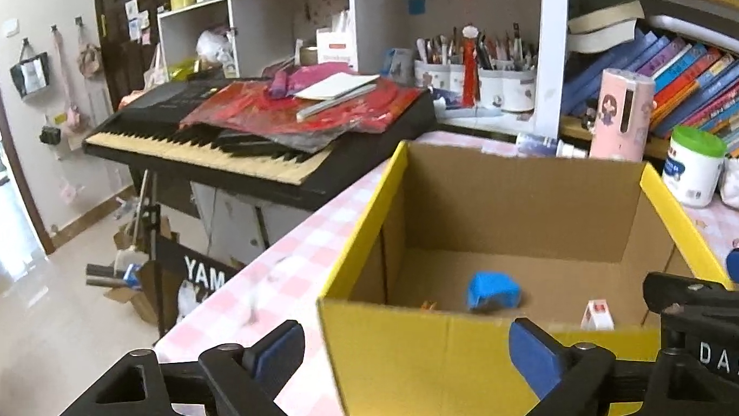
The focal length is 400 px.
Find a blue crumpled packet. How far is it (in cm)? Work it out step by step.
Pixel: (493, 290)
Endpoints: (467, 292), (522, 292)
Span in the image = 522 - 467 = 55 px
Physical span ~ 4.9 cm
Depth = focal length * physical span / span in the image = 400 * 4.9 / 55 = 35.6 cm
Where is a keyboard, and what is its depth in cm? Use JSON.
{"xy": [199, 156], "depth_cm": 64.4}
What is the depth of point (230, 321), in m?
0.335
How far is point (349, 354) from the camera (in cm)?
21.0
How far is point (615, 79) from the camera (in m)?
0.482
